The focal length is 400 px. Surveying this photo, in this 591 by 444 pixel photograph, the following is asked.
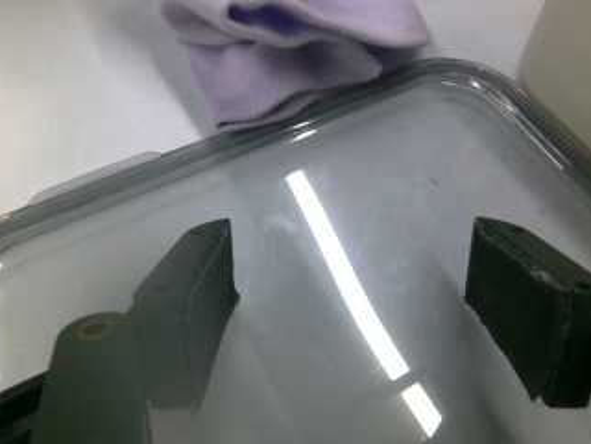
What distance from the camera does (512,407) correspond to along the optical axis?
0.313 feet

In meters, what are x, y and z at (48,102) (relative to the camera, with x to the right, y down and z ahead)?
(-0.094, -0.045, 0.156)

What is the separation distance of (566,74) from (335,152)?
0.254 ft

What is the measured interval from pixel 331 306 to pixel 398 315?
18 millimetres

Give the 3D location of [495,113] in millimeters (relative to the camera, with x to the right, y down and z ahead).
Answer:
(72, -39, 140)

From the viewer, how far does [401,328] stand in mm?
107

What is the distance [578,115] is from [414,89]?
0.06 m

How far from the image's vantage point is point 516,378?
0.10 meters

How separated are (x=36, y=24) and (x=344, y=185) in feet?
0.52

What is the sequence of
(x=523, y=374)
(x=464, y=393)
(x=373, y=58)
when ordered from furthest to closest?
(x=373, y=58), (x=464, y=393), (x=523, y=374)

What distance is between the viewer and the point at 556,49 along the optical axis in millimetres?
123

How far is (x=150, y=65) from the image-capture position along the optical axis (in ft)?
0.54

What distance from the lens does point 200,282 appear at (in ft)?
0.24

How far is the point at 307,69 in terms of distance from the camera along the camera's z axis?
0.447ft

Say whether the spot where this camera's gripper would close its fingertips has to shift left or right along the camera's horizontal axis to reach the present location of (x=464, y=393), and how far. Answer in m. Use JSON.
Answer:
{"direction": "right", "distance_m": 0.028}

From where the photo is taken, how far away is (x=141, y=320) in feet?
0.20

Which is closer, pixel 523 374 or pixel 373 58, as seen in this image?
pixel 523 374

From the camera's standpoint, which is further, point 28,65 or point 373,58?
point 28,65

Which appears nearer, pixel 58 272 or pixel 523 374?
pixel 523 374

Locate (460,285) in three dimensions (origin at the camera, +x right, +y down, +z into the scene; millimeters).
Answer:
(47, 18, 111)

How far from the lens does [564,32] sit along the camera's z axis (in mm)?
119

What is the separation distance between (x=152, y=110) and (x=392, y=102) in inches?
3.50

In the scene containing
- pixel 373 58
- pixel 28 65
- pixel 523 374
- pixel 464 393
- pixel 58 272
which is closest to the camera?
pixel 523 374

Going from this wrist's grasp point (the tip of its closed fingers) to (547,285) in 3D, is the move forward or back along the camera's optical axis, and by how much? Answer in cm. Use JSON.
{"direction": "back", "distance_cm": 4.7}

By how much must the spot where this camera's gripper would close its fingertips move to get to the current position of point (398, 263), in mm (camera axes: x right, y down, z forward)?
(16, 4, 4)

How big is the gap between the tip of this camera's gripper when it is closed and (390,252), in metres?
0.01
